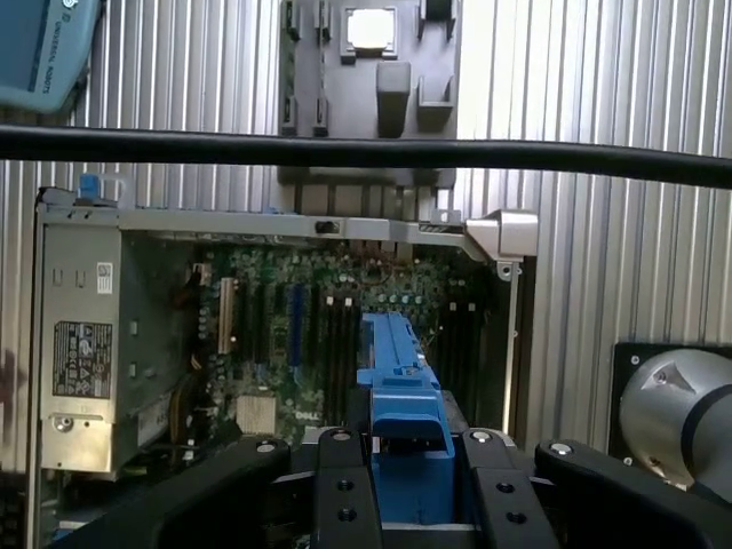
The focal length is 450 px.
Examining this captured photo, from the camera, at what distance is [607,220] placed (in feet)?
1.718

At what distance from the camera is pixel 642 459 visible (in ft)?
1.686

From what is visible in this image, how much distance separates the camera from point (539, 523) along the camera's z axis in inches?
2.93

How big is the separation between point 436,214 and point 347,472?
0.459m

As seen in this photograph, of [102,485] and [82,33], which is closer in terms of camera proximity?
[102,485]

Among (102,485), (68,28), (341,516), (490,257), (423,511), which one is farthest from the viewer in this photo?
(68,28)

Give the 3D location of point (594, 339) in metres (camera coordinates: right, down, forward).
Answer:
(0.270, 0.071, 0.528)

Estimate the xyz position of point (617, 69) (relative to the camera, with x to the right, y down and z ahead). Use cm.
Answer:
(29.2, -24.4, 51.7)

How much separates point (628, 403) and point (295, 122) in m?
0.499

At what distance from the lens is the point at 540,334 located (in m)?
0.529

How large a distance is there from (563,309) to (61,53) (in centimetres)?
64.8

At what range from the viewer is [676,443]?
1.505ft

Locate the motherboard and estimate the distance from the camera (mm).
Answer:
(299, 332), 516 mm

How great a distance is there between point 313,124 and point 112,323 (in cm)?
28.9

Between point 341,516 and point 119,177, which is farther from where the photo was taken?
point 119,177

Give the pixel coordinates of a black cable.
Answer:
[366,150]

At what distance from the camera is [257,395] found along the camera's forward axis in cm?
52.3

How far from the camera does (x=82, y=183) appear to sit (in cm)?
37.6

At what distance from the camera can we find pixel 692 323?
1.722 ft
